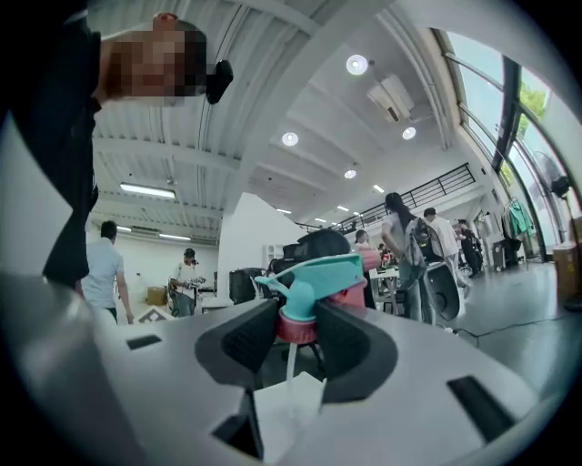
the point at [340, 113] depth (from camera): 322.1cm
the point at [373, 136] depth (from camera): 389.9cm
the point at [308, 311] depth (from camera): 9.6cm
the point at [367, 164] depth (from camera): 520.0cm
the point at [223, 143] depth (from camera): 158.5cm
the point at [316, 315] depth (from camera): 9.8cm
